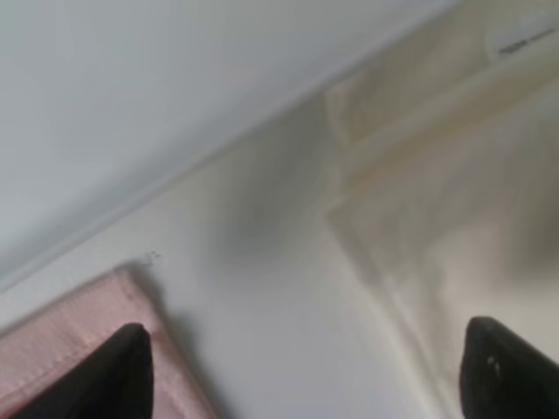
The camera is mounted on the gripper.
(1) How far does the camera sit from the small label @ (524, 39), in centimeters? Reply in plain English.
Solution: The scene depth at the small label @ (524, 39) is 13.8 centimetres.
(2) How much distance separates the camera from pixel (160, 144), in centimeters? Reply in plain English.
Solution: From where the picture was taken, pixel (160, 144) is about 13.1 centimetres away.
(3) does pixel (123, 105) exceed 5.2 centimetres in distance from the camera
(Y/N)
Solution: Y
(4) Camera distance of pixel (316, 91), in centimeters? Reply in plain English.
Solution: The camera is separated from pixel (316, 91) by 13.4 centimetres.
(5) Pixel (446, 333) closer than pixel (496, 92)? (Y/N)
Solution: N
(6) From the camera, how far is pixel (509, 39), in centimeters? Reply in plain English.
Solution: The camera sees pixel (509, 39) at a depth of 13.7 centimetres.
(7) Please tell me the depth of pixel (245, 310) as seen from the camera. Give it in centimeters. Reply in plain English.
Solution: The distance from the camera to pixel (245, 310) is 15.3 centimetres.
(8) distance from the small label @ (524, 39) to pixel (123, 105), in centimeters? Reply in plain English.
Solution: The actual distance between the small label @ (524, 39) and pixel (123, 105) is close to 10.2 centimetres.
